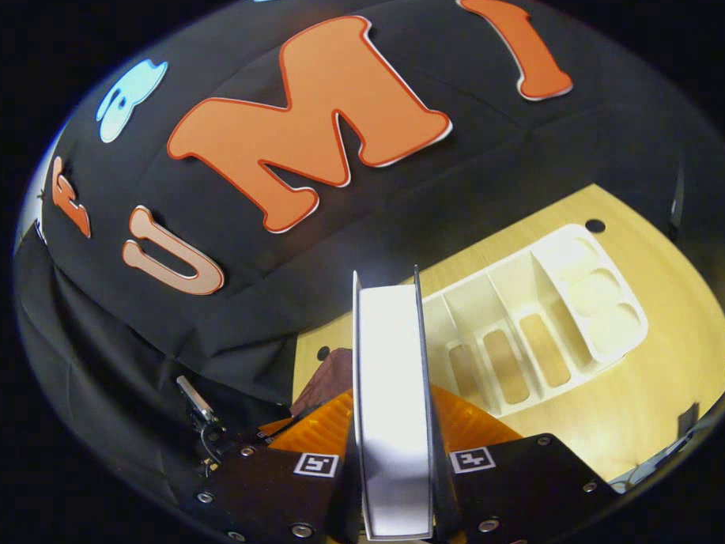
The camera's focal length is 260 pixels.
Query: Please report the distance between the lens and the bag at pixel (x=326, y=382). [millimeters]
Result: 520
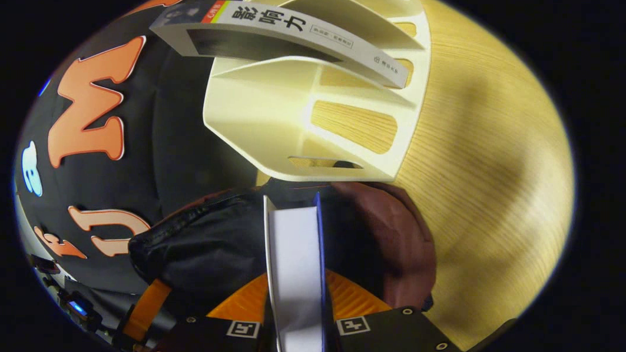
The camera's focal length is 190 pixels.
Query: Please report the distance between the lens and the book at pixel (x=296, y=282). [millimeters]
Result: 100
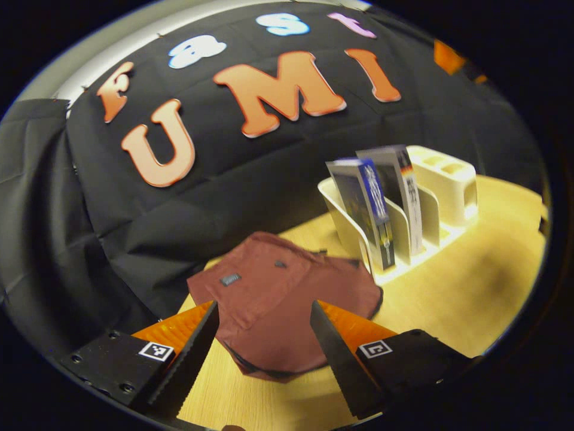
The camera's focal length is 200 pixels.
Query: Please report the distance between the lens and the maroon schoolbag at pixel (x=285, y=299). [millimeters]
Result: 330
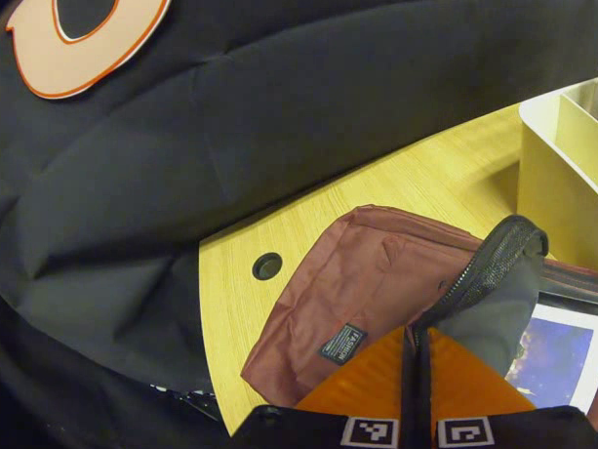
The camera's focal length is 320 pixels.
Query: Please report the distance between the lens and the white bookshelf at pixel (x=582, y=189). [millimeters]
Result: 196
